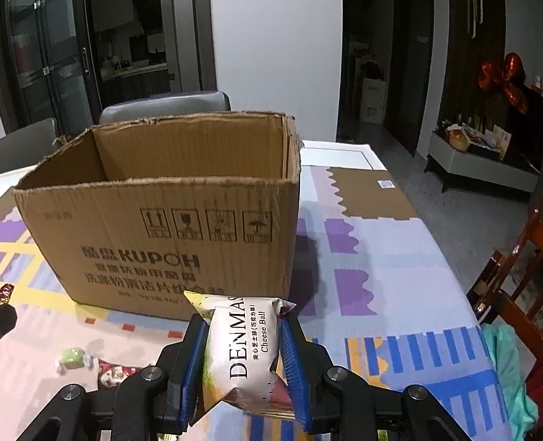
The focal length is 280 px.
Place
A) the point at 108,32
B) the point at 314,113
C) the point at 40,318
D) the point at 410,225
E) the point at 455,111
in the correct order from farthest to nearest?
the point at 108,32, the point at 455,111, the point at 314,113, the point at 410,225, the point at 40,318

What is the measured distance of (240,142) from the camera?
0.277 metres

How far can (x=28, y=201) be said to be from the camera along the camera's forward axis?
15.4 centimetres

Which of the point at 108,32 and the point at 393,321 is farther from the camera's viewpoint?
the point at 108,32

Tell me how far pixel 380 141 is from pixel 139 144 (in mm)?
2921

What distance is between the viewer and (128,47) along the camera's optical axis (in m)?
2.839

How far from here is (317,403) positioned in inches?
2.40

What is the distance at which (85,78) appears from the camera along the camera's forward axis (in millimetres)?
1174

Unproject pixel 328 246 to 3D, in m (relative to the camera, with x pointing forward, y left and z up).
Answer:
(0.330, -0.070, -0.030)

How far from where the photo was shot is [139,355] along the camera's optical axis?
206 mm

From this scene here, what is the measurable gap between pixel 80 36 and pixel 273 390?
1.785 metres

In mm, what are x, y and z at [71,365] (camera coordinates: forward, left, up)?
(181, 185, -133)

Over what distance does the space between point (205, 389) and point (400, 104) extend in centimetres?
337.5

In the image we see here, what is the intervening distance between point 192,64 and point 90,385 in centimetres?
146.8

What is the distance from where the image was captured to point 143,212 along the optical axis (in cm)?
15.8

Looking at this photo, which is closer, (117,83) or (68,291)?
(68,291)

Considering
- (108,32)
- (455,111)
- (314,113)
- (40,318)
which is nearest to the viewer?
(40,318)

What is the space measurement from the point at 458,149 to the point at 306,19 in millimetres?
1473

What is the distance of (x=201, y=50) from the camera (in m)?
1.099

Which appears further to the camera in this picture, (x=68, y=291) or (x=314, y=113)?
(x=314, y=113)

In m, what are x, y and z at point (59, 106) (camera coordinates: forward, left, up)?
(1.277, 1.309, 0.776)

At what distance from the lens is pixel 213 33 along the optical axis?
104.7cm

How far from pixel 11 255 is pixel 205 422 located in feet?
1.341
